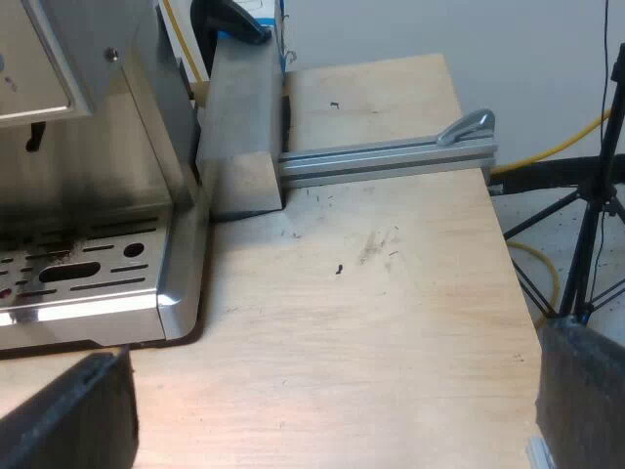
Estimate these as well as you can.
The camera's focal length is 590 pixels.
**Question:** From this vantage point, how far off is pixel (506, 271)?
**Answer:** ~0.556 m

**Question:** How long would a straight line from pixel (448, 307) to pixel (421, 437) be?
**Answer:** ~0.128 m

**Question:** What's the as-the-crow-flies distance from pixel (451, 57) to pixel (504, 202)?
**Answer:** ~0.535 m

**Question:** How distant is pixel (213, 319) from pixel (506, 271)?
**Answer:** ~0.276 m

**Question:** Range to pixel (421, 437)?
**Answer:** ~0.449 m

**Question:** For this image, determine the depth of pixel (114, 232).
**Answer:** ~0.574 m

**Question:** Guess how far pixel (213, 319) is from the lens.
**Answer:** ~0.556 m

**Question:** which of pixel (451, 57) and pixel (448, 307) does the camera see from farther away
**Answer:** Pixel (451, 57)

